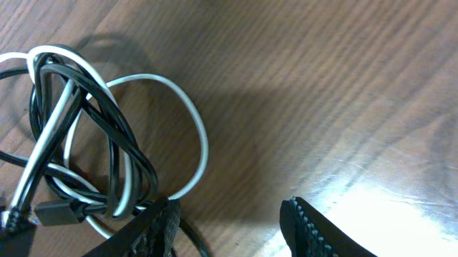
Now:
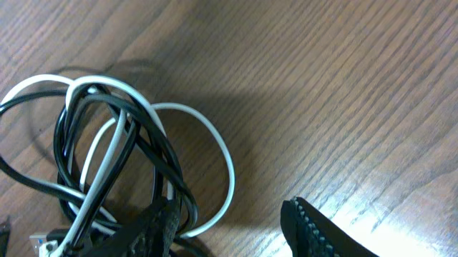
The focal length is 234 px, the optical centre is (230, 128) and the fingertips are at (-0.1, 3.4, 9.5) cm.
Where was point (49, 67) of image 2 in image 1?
[28, 48]
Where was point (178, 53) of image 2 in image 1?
[149, 25]
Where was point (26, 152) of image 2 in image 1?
[13, 131]
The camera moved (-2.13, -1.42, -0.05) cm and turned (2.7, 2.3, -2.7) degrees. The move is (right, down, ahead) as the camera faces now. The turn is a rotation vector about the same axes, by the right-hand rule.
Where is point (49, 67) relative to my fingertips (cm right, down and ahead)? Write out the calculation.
Same point in image 1: (28, 48)
Lens distortion: small
Corrected for the turn = (28, 48) rotated by (-2.7, -2.3, 2.7) degrees = (18, 48)
Disparity in x = 18 − 49 = -31 px
Pixels from centre = 18 − 230 = -212 px
Depth = (focal length × move right − pixels from centre × move ahead) / disparity = (234 × (-2.13) − (-212) × (-0.05)) / (-31) = (-498.42 − 10.6) / (-31) = -509.02 / (-31) = 16.4 cm
Right of the camera ≈ -13.0 cm
Down from the camera ≈ -4.4 cm
From the fingertips = (right, down, depth) − fingertips = (-13.0, -4.4, 16.4) − (-0.1, 3.4, 9.5) = (-12.9, -7.8, 6.9) cm
Would the fingertips close on that exact spot? no
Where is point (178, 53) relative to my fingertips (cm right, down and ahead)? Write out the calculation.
Same point in image 1: (149, 25)
Lens distortion: small
Corrected for the turn = (149, 25) rotated by (-2.7, -2.3, 2.7) degrees = (145, 33)
Disparity in x = 145 − 178 = -33 px
Pixels from centre = 145 − 230 = -85 px
Depth = (focal length × move right − pixels from centre × move ahead) / disparity = (234 × (-2.13) − (-85) × (-0.05)) / (-33) = (-498.42 − 4.25) / (-33) = -502.67 / (-33) = 15.2 cm
Right of the camera = (x − centre x) × depth / focal length = (178 − 230) × 15.2 / 234 = -3.4 cm
Down from the camera = (y − centre y) × depth / focal length = (53 − 128) × 15.2 / 234 = -4.9 cm
From the fingertips = (right, down, depth) − fingertips = (-3.4, -4.9, 15.2) − (-0.1, 3.4, 9.5) = (-3.3, -8.3, 5.7) cm
Would the fingertips close on that exact spot? no
